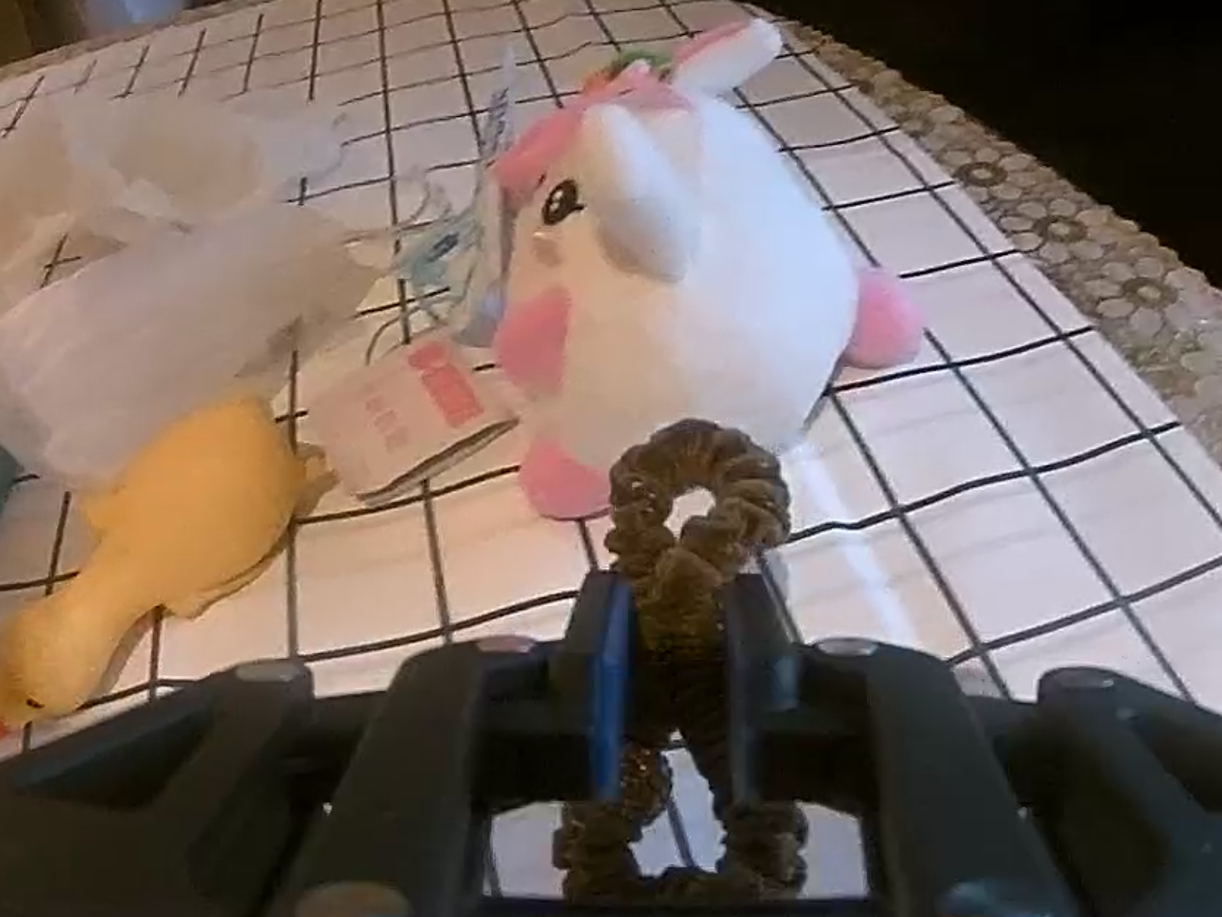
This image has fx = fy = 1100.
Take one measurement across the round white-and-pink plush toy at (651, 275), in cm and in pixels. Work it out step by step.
True span ≈ 8.9 cm
Endpoints: (492, 334), (824, 212)
Apparent span = √((824 - 492)² + (334 - 212)²) = 354 px
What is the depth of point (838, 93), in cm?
46.8
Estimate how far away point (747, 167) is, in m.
0.256
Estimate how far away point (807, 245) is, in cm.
26.6
